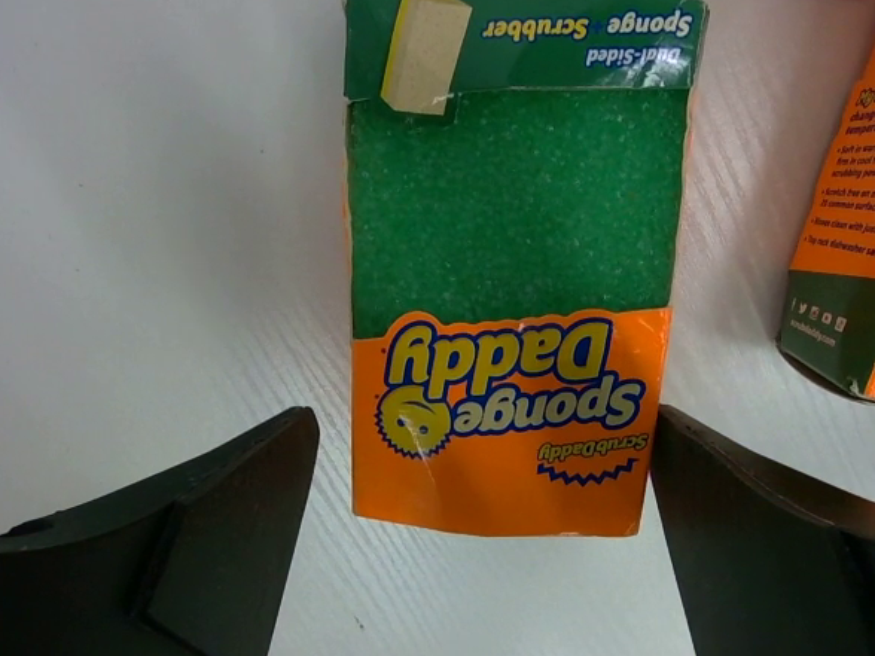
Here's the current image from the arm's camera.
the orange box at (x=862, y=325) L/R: right
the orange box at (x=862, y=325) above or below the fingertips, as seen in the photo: above
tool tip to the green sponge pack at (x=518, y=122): 0.07 metres
